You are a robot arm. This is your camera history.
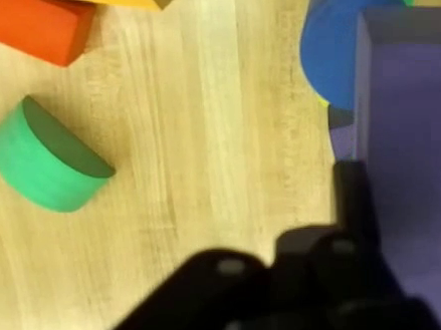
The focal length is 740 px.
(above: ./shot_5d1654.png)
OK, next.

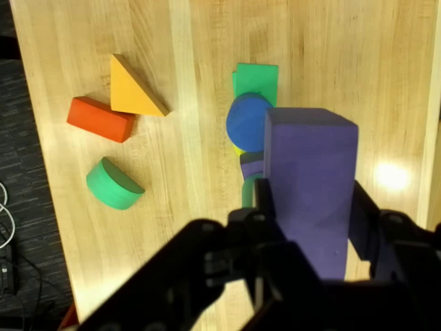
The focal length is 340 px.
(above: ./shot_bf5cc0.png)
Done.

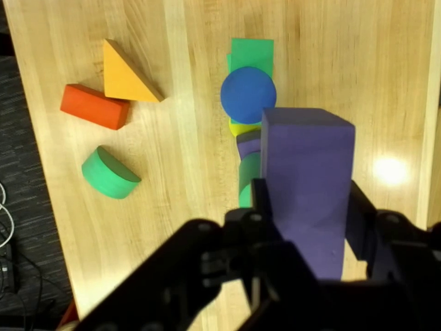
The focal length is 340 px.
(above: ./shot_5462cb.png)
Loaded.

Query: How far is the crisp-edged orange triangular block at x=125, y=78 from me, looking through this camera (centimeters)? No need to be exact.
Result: 45cm
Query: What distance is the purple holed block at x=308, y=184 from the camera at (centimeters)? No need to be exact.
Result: 15cm
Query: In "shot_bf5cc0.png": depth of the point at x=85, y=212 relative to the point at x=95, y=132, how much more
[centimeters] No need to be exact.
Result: 8cm
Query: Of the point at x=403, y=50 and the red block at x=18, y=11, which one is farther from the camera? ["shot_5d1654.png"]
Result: the red block at x=18, y=11
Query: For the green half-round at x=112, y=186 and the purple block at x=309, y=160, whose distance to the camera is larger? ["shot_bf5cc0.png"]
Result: the green half-round
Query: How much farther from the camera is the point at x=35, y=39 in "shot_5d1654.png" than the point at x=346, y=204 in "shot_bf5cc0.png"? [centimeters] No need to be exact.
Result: 32cm
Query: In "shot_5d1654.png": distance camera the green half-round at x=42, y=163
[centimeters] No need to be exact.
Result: 49cm
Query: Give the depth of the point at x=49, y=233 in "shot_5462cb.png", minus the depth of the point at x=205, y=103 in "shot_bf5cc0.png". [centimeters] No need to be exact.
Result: 96cm
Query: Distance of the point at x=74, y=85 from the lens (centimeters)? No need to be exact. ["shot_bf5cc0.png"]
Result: 50cm
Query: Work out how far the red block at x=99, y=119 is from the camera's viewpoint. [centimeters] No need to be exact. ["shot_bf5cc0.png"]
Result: 47cm
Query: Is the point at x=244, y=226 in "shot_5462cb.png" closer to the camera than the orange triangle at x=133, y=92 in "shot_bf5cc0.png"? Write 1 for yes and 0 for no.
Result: 1
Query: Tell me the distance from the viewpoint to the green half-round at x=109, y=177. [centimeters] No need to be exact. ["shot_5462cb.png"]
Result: 48cm
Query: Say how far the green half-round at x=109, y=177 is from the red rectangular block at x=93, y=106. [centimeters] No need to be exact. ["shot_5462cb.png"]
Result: 10cm
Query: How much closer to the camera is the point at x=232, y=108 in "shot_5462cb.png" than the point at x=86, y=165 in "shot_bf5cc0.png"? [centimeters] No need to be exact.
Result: 30cm
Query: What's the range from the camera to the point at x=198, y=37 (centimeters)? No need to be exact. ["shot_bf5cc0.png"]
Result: 47cm
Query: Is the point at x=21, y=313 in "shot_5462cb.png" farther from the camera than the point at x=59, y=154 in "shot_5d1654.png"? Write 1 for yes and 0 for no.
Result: 1
